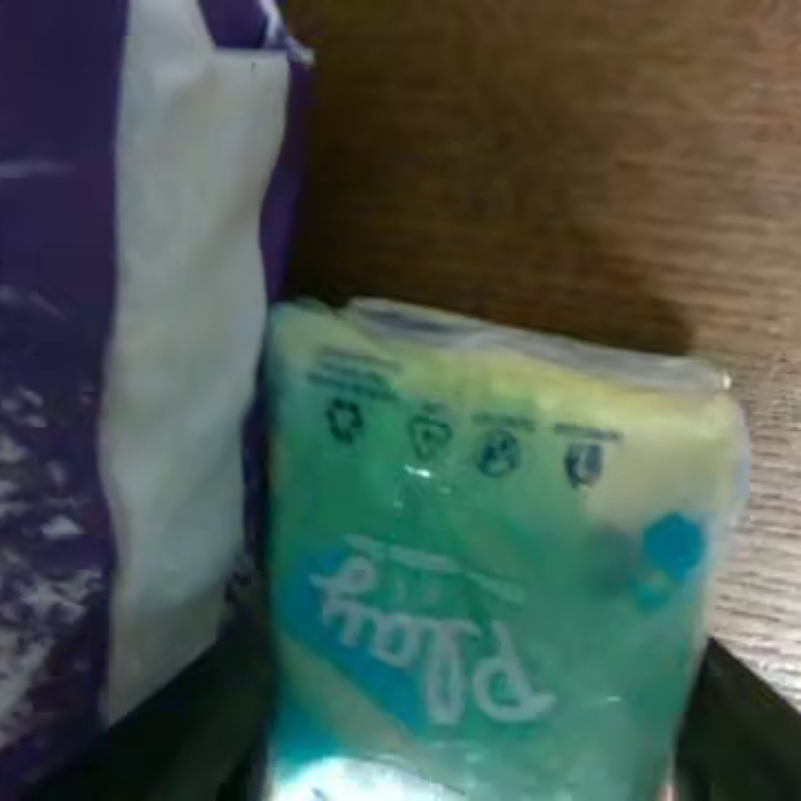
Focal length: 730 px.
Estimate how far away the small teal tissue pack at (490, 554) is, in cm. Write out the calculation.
Actual size ~ 4.8 cm
Edge pixels: (268, 548), (715, 561)
Size in the image = sqrt((715 - 268)**2 + (561 - 548)**2) = 447 px
Depth = focal length * actual size / size in the image = 730 * 4.8 / 447 = 7.8 cm
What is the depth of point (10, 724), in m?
0.06
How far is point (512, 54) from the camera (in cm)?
8.7
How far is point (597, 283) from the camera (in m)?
0.09
